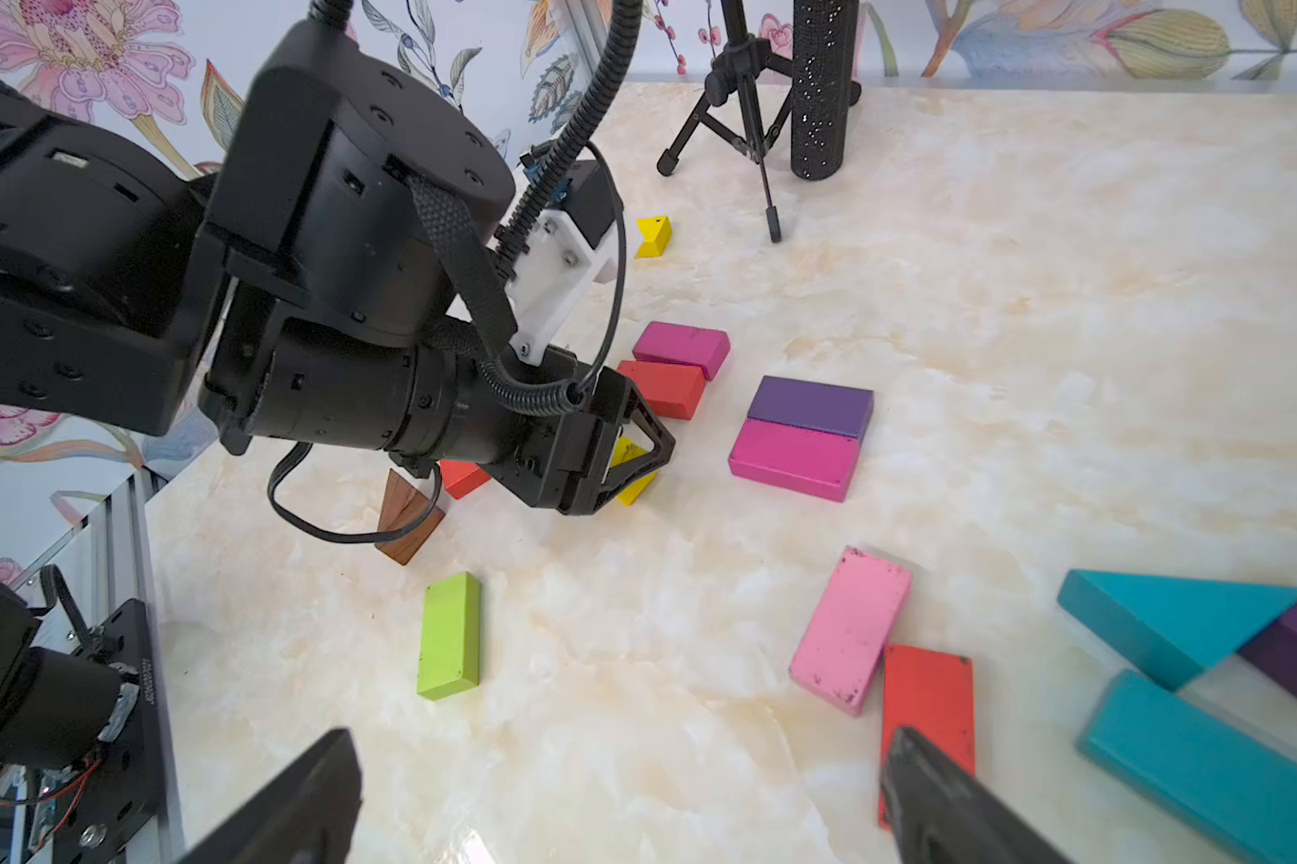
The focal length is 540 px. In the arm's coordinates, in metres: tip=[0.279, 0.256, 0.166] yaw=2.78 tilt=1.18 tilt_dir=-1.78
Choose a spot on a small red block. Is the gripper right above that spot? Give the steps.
Small red block: at (671, 385)
Going straight down, the gripper lands at: (765, 857)
Offset right in the image: about -0.017 m
Offset up in the image: about 0.229 m
Image right, in the arm's axes = (cos(yaw), sin(yaw)) = (cos(2.78), sin(2.78)) = (-0.935, 0.354)
Image up, in the arm's axes = (-sin(yaw), cos(yaw)) = (-0.354, -0.935)
Move = offset right * image right + offset up * image up = -0.017 * (-0.935, 0.354) + 0.229 * (-0.354, -0.935) = (-0.065, -0.220) m
New position = tip + move = (0.279, 0.256) + (-0.065, -0.220) = (0.214, 0.036) m
Distance to move = sqrt((-0.065)^2 + (-0.220)^2) = 0.229 m
Lined up (within 0.02 m)? 0.229 >= 0.02, so no
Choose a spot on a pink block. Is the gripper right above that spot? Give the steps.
Pink block: at (863, 598)
Going straight down, the gripper lands at: (765, 857)
Offset right in the image: about 0.058 m
Offset up in the image: about 0.084 m
Image right, in the arm's axes = (cos(yaw), sin(yaw)) = (cos(2.78), sin(2.78)) = (-0.935, 0.354)
Image up, in the arm's axes = (-sin(yaw), cos(yaw)) = (-0.354, -0.935)
Move = offset right * image right + offset up * image up = 0.058 * (-0.935, 0.354) + 0.084 * (-0.354, -0.935) = (-0.084, -0.058) m
New position = tip + move = (0.279, 0.256) + (-0.084, -0.058) = (0.195, 0.198) m
Distance to move = sqrt((-0.084)^2 + (-0.058)^2) = 0.102 m
Lined up (within 0.02 m)? 0.102 >= 0.02, so no
